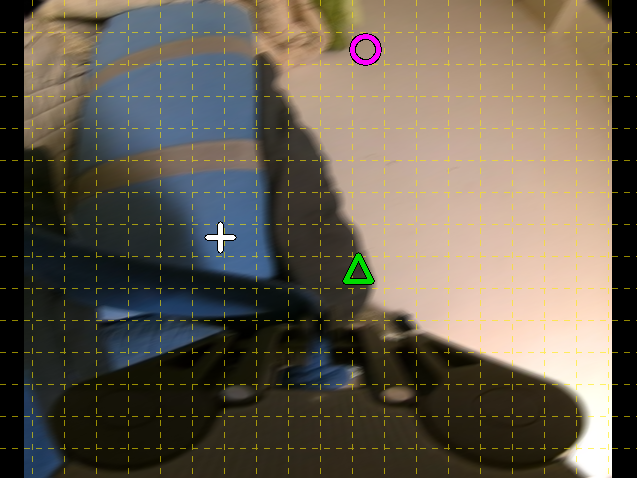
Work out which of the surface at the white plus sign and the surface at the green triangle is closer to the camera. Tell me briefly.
the surface at the white plus sign
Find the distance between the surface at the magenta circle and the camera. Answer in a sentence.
The surface at the magenta circle sits about 66.2 cm away.
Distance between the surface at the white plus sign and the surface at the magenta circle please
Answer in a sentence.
They're about 73.7 cm apart.
